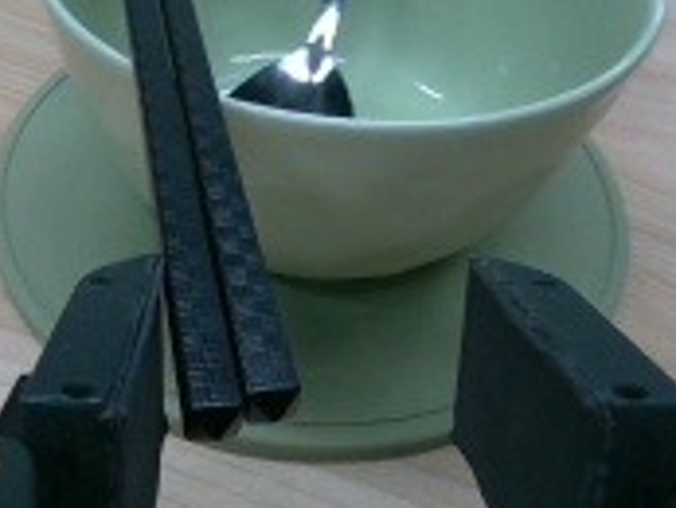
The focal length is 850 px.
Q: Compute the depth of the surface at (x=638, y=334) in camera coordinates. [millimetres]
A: It's 200 millimetres away.
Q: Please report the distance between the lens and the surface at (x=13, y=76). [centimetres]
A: 24.1 centimetres.
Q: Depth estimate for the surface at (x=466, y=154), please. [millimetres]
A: The depth is 137 millimetres.
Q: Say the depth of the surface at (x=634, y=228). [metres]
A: 0.225 metres.
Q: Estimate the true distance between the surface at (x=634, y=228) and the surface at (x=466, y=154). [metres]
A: Roughly 0.103 metres.
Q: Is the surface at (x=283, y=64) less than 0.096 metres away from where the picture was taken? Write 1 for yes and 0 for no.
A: 0
